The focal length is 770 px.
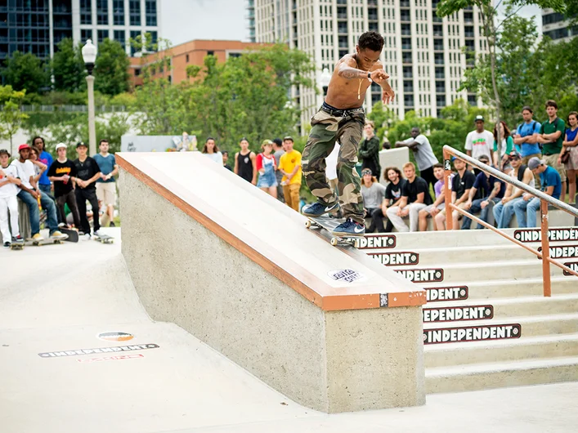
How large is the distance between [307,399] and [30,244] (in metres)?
7.33

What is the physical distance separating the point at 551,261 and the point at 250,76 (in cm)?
6095

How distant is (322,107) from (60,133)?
2925 inches

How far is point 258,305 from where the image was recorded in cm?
620

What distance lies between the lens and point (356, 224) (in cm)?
694

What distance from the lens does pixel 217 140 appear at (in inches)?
2584

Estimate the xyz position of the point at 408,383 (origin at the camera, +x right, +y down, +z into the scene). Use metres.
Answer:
(0.91, 1.28, 5.86)

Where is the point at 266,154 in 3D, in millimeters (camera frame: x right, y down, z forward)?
(-445, -1201, 14898)

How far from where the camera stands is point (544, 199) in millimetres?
7841

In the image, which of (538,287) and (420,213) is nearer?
(538,287)

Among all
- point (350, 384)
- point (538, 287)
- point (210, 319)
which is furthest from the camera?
point (538, 287)

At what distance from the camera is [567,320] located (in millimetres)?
7666

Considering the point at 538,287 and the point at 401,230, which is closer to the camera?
the point at 538,287

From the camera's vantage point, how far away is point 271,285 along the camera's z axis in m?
6.05

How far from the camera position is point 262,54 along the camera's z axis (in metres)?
71.6

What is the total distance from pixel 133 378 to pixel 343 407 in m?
1.66

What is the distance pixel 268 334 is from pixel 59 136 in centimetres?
7437

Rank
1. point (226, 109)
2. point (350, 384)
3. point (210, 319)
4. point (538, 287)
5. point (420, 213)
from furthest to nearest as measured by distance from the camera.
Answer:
point (226, 109) > point (420, 213) > point (538, 287) > point (210, 319) > point (350, 384)

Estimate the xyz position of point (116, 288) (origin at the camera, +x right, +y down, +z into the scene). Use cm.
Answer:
(-186, 78, 826)

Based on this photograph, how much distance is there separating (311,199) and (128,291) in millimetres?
62605

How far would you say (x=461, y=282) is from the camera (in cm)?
833

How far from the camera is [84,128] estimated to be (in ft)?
247
